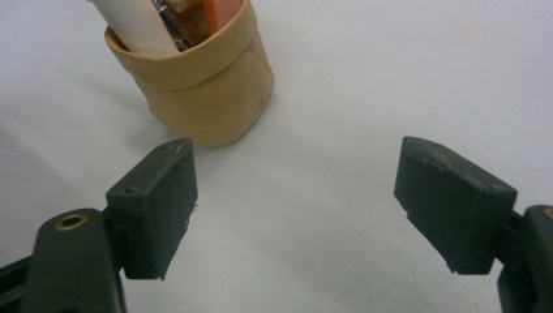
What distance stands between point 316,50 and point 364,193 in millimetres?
134

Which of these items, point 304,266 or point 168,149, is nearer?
point 168,149

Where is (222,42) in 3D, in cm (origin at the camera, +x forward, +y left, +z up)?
(13.5, 2.6, 5.4)

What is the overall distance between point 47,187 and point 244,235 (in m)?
0.14

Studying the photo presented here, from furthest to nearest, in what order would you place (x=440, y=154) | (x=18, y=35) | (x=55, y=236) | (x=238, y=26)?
(x=18, y=35)
(x=238, y=26)
(x=440, y=154)
(x=55, y=236)

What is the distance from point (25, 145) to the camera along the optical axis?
209mm

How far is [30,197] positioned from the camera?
18.3 cm

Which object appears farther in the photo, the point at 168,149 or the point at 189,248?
the point at 189,248

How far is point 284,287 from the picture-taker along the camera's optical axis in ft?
0.46

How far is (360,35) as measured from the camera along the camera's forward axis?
0.24 meters

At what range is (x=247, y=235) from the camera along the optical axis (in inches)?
6.17

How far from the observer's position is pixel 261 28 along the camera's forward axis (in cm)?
26.1

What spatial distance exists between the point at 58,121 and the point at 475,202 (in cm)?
26.7

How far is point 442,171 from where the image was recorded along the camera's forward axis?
7.8 cm

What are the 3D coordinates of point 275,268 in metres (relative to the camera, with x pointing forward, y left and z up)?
(0.146, 0.000, -0.058)

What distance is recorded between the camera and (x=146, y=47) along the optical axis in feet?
0.47

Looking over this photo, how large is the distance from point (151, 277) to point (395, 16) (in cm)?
27.6

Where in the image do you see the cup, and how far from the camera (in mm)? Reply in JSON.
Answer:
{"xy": [210, 91], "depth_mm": 150}
